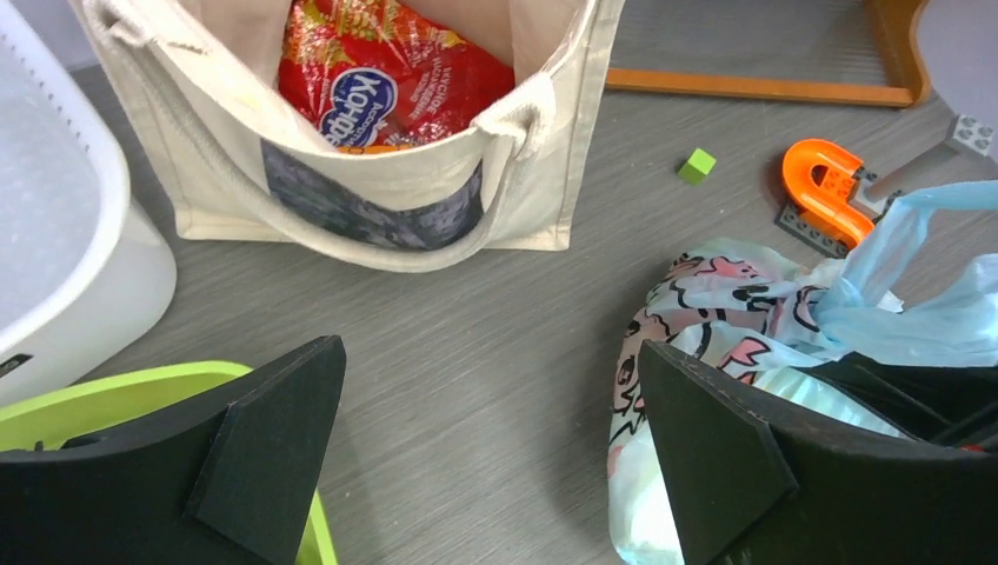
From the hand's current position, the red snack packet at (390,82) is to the left.
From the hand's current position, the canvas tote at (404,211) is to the left.
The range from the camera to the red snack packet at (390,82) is 0.453 m.
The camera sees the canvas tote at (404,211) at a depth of 0.251 m.
